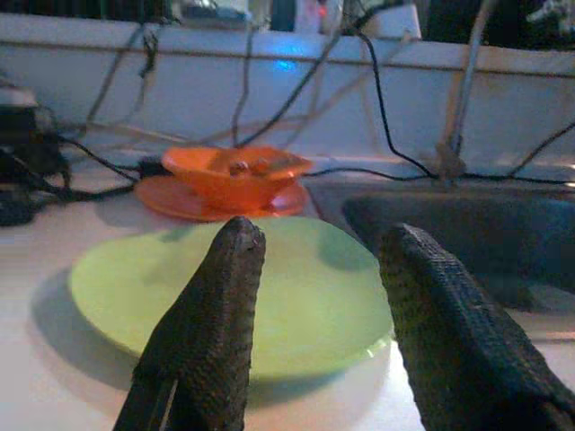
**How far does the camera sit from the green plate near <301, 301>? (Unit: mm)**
About 265 mm.

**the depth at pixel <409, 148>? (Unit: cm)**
Pixel <409, 148> sits about 69.0 cm away.

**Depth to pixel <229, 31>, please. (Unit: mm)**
I'd estimate 579 mm.

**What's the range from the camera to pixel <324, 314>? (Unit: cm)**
Somewhere near 24.7 cm.

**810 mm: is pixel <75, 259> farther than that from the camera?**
no

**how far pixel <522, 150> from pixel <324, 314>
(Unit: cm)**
About 68.0 cm.

